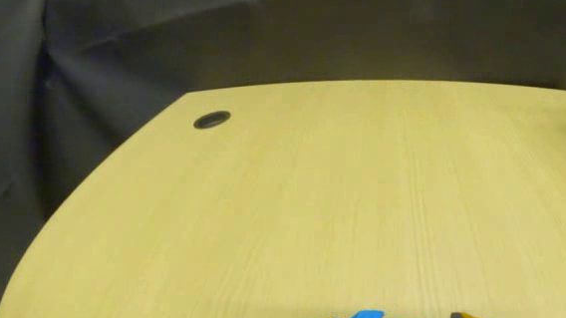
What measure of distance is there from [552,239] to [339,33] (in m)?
0.46

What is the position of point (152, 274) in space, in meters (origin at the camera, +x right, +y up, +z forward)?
(-0.111, -0.096, 0.226)

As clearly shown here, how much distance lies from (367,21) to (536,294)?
48.4cm

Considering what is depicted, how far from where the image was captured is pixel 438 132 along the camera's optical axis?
0.33m

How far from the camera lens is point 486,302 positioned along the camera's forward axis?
0.14 m

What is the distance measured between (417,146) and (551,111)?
0.836 ft

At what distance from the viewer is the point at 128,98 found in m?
0.69

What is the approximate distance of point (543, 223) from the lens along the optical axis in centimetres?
18.0

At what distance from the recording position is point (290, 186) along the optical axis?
289 mm

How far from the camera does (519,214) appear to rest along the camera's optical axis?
7.72 inches

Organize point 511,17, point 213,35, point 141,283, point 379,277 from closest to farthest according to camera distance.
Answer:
point 379,277 < point 141,283 < point 511,17 < point 213,35

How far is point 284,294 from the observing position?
0.19 m

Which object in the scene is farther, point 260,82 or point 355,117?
point 260,82

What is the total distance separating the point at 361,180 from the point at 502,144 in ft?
0.56

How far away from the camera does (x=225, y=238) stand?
0.25 metres

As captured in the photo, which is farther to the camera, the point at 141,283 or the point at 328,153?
the point at 328,153

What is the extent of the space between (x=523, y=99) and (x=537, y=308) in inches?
15.74

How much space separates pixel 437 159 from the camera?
283mm

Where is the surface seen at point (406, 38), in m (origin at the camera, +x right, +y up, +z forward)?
(0.184, 0.229, 0.460)

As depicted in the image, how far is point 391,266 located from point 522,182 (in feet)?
0.53

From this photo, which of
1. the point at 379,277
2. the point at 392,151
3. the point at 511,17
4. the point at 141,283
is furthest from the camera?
the point at 511,17

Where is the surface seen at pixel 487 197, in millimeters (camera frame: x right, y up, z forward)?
(167, -36, 222)
